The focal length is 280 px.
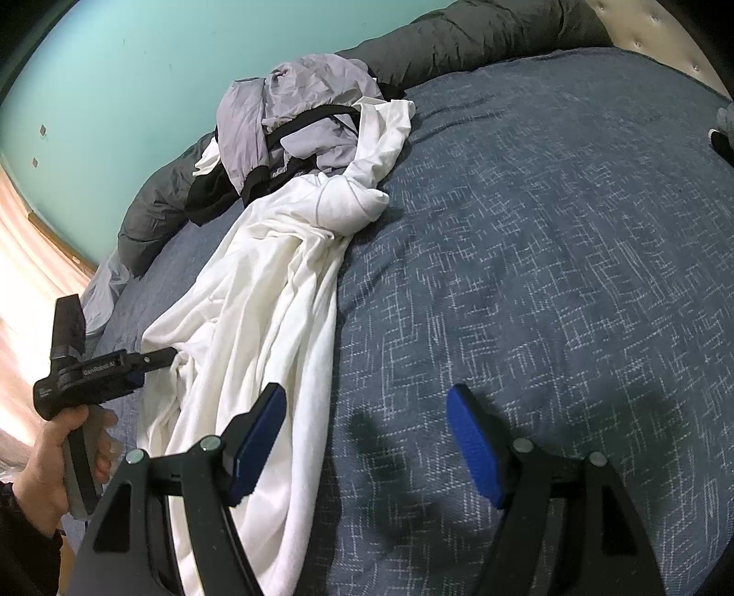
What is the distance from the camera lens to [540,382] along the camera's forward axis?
0.112m

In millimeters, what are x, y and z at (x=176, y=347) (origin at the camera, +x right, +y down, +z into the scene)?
(-191, 32, 236)

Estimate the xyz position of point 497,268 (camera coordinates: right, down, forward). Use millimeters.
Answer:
(80, -29, 155)

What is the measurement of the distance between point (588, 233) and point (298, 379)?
0.205m

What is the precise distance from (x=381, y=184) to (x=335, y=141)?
154mm

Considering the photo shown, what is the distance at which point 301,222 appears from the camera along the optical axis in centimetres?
22.2

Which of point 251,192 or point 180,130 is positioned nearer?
point 251,192

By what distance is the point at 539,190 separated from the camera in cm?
16.8

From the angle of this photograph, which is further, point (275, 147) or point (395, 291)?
point (275, 147)

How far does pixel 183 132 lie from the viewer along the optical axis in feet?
2.593

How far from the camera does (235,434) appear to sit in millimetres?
78

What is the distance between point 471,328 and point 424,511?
0.323ft

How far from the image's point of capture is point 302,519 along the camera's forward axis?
11.2 centimetres

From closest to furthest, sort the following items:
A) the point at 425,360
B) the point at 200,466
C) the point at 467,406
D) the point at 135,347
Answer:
1. the point at 200,466
2. the point at 467,406
3. the point at 425,360
4. the point at 135,347

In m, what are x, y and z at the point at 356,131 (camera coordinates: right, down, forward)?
(-0.015, -0.287, 0.370)

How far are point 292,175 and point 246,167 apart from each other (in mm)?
114

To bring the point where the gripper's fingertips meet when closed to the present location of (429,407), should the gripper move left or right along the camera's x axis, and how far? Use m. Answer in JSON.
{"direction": "right", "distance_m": 0.031}

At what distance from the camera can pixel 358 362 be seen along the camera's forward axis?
0.556 ft

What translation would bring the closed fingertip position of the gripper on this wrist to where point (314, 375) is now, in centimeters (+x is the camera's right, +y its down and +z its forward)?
(-3.2, -0.1, 3.4)

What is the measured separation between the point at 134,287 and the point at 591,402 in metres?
1.175

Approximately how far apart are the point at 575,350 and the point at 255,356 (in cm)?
19.2

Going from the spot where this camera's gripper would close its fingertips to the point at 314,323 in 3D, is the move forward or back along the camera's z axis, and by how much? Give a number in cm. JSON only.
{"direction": "forward", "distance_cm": 5.6}

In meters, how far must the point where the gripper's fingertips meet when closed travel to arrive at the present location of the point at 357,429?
0.031

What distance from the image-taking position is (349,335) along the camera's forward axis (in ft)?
0.602

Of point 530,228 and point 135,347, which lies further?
point 135,347

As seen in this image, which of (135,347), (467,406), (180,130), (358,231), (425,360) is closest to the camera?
(467,406)

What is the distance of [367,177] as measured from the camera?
259mm
